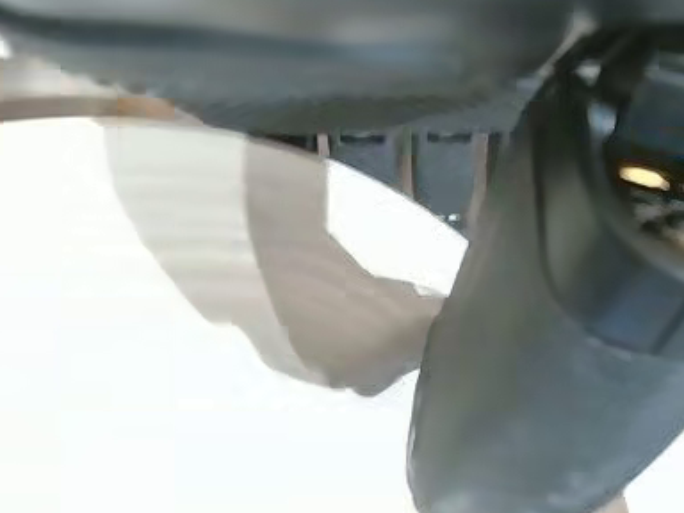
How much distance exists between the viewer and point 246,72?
60 millimetres

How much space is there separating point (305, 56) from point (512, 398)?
0.051 metres

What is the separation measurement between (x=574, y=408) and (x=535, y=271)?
0.020 metres

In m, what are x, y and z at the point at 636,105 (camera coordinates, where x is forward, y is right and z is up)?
(0.049, 0.028, 0.014)

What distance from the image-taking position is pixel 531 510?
0.287 ft

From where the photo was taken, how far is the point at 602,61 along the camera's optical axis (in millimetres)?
50

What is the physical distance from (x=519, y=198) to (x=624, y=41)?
19 millimetres

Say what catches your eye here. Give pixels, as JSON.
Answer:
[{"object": "white plate", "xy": [98, 430]}]

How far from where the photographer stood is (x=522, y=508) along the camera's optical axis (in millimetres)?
88

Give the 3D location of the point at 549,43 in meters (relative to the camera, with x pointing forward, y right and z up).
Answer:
(0.051, 0.020, 0.020)

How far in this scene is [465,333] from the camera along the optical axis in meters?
0.078

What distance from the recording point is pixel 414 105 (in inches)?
2.54

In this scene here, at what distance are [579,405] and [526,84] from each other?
40mm

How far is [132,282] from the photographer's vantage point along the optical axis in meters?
0.117

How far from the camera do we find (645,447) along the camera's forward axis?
6.8 centimetres
